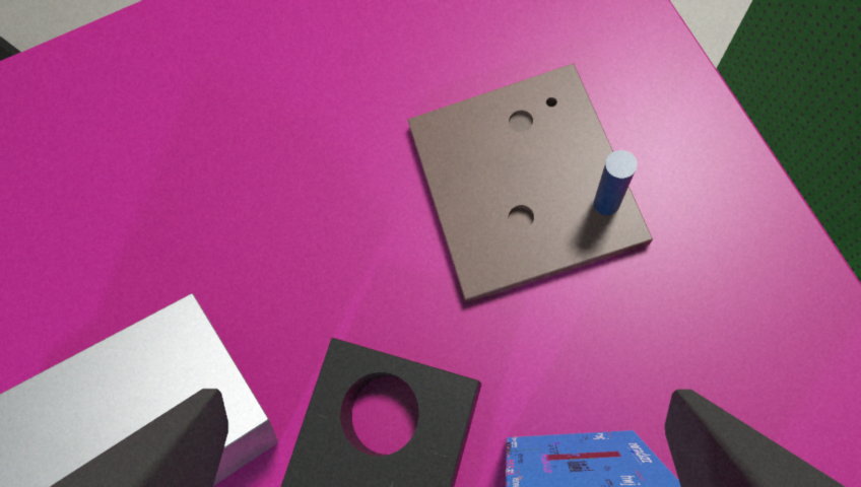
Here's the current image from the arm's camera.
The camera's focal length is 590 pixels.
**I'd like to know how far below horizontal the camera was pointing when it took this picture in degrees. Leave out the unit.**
70

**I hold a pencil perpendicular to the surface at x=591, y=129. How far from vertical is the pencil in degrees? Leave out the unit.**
0

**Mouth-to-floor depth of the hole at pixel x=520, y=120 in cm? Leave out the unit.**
0.3

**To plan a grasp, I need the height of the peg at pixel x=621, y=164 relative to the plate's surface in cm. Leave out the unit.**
4.5

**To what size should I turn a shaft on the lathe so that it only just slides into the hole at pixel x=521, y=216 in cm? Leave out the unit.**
1.3

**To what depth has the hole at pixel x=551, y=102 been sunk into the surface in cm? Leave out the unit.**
0.7

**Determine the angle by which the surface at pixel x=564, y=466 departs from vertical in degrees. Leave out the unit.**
13

